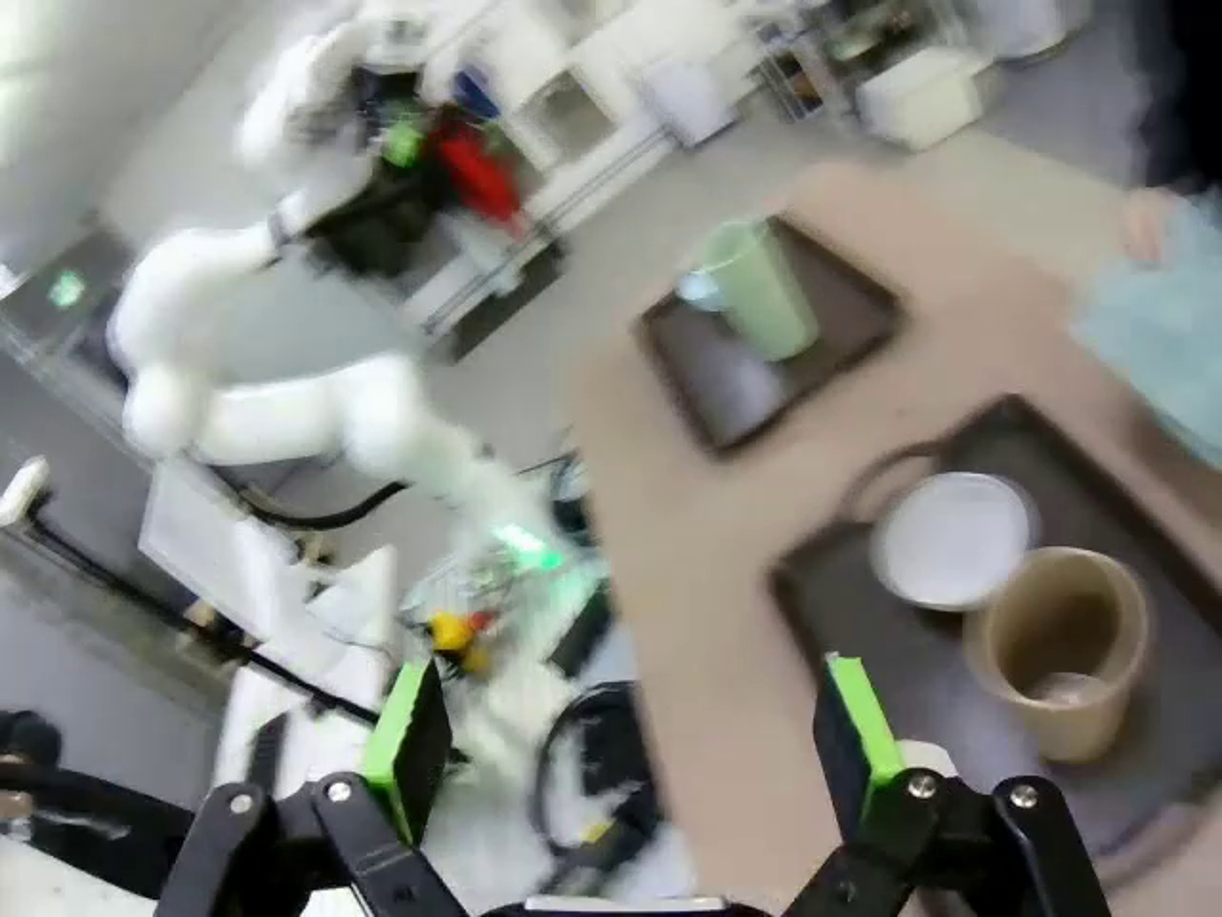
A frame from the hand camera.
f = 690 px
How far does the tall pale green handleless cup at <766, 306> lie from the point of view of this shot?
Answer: 74.1 cm
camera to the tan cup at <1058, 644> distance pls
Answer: 35.9 cm
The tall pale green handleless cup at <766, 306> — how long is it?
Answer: 17.2 cm
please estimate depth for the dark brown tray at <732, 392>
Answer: 83.1 cm
